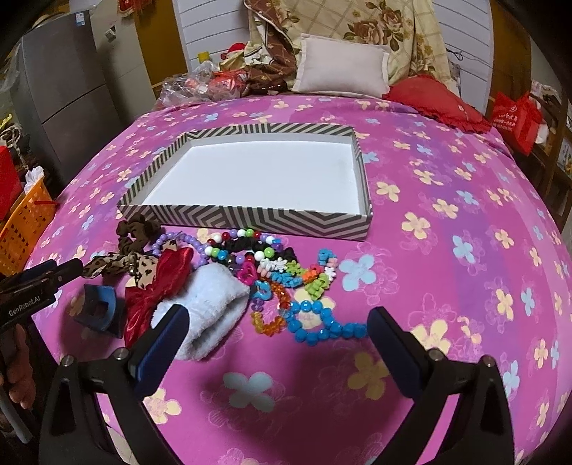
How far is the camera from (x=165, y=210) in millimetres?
235

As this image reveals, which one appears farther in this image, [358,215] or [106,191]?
[106,191]

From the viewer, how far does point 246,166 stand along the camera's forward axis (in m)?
0.32

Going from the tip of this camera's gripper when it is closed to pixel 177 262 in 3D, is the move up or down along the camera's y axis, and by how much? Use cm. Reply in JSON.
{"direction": "up", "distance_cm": 2.3}

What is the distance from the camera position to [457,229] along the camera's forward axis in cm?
20.6

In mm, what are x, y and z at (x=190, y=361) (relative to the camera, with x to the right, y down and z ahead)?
(-72, 98, 155)

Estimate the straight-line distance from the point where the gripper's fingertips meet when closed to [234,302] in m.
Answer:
0.06

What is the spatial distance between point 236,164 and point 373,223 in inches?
8.93

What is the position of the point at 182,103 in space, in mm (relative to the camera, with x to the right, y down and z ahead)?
(-400, -608, 733)

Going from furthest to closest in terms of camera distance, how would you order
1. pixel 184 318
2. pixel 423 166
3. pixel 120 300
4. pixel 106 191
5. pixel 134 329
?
pixel 106 191 > pixel 423 166 > pixel 120 300 > pixel 134 329 > pixel 184 318

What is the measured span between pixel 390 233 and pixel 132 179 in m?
0.46

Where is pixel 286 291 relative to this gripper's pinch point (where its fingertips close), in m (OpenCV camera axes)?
(0.008, 0.004, 0.060)

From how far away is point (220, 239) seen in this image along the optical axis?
9.00 inches

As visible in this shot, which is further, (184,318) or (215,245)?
(215,245)

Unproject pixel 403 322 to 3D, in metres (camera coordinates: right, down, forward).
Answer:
(0.108, 0.066, 0.155)

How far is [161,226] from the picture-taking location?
0.26m

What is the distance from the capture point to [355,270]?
0.19m

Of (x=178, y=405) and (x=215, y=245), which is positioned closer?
(x=178, y=405)

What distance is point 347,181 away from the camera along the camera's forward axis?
274 mm

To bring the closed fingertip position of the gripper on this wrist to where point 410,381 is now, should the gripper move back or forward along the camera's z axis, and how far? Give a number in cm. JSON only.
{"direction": "back", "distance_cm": 7.0}

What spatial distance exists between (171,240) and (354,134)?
0.30m

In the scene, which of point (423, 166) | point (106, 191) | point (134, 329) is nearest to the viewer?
point (134, 329)

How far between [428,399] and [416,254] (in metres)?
0.19

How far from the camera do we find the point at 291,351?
15.6 cm

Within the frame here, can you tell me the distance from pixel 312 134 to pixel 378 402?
15.08 inches

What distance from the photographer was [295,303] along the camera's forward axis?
17.5cm

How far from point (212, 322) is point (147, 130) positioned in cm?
73.2
